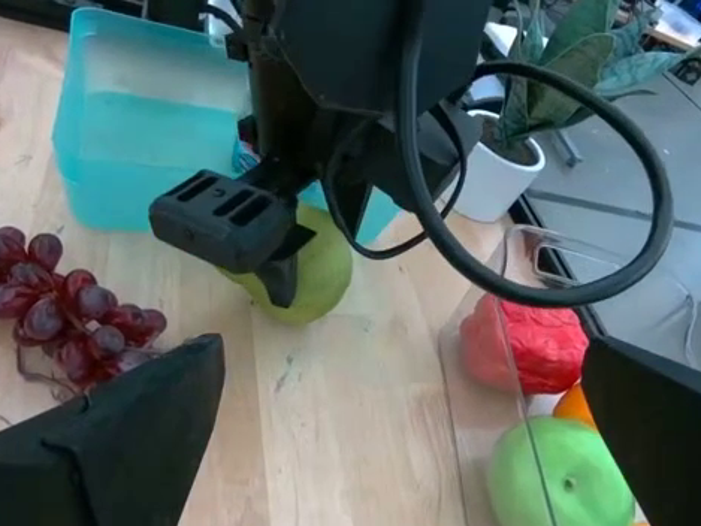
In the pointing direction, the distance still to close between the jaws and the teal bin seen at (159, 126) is 33.7 centimeters.
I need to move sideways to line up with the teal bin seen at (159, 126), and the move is 17.9 centimeters to the left.
